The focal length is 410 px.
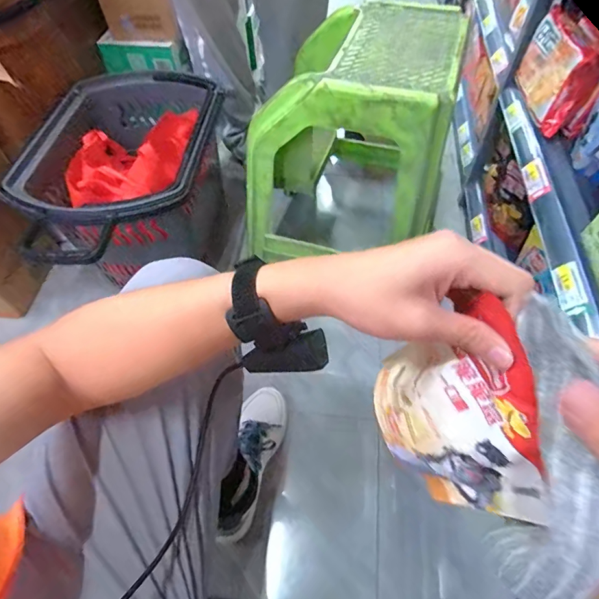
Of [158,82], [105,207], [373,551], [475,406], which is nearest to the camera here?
[475,406]

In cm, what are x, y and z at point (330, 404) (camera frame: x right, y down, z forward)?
(6.9, 23.8, 93.1)

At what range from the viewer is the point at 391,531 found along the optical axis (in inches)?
30.81

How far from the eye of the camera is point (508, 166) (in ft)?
3.001

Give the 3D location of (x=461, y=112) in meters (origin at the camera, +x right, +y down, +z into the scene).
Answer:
(0.528, -0.608, 1.324)

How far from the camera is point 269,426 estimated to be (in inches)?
30.85

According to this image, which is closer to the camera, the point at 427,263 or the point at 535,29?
the point at 427,263

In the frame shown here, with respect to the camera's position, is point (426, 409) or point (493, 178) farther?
point (493, 178)

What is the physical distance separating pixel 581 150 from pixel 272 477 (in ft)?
2.705

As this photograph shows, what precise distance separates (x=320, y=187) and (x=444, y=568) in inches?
38.37

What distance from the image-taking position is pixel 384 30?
0.741 m

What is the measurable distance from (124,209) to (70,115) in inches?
14.69

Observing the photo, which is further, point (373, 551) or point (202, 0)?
point (202, 0)

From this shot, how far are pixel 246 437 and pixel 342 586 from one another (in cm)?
35.3

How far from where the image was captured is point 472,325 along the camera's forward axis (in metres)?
0.271

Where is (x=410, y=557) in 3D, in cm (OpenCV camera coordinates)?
(20.6, 47.7, 76.4)

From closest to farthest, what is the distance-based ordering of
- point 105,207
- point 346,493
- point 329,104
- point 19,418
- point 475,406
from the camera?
point 475,406 → point 19,418 → point 329,104 → point 105,207 → point 346,493

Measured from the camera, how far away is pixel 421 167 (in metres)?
0.703

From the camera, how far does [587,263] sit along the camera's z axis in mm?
592

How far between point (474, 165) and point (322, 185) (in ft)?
1.401

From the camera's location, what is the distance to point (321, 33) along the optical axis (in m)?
0.836

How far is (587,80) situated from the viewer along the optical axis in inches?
26.88

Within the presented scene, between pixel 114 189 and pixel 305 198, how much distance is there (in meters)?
0.636
